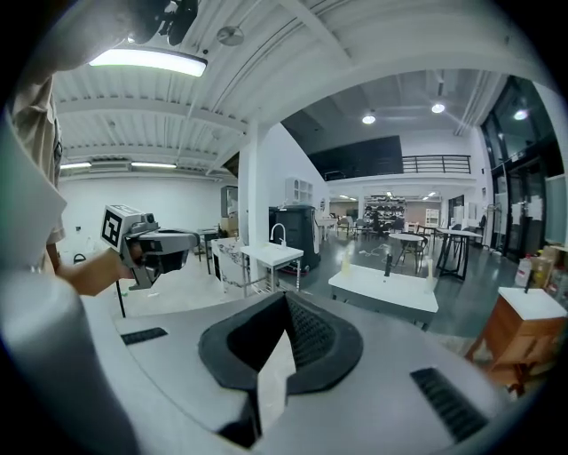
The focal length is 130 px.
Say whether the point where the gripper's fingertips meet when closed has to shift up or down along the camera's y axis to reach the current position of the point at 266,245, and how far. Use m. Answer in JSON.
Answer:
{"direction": "down", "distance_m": 0.224}

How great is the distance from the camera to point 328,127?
6658 millimetres

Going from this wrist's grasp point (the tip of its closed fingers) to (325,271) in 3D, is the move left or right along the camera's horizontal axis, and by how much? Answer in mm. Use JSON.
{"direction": "right", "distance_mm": 672}

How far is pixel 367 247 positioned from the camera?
3.613m

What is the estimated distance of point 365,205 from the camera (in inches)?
245.23

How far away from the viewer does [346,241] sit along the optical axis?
453.9cm

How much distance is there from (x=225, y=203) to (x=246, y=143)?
1.694 meters

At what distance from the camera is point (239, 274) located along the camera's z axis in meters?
2.090

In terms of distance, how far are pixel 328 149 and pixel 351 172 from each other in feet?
6.270

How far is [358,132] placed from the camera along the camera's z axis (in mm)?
5686

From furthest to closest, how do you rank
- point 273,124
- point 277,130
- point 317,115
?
point 317,115 > point 277,130 > point 273,124

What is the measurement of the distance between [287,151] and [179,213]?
13.508 ft

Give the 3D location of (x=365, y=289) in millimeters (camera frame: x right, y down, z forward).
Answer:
(531, 425, 783)

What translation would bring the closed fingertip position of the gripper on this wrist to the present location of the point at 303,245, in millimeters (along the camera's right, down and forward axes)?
(271, 240, 1907)

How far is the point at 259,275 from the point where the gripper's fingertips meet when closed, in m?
2.143

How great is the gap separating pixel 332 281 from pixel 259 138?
83.51 inches

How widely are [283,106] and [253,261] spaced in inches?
90.38

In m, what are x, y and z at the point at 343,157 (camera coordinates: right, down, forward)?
(3.348, -4.080, 7.113)

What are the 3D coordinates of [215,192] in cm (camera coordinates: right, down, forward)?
(-276.3, -131.8, 475.0)

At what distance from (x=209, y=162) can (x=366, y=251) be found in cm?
499.1

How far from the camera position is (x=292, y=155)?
363.9cm

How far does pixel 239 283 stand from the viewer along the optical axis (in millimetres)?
2100

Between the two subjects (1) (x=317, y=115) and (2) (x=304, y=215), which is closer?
(2) (x=304, y=215)

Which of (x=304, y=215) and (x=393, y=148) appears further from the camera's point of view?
(x=393, y=148)

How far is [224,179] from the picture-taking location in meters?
4.755

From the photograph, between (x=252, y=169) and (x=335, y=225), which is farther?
(x=335, y=225)

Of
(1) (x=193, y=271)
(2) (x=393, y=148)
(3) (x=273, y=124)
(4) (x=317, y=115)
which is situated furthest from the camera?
(4) (x=317, y=115)
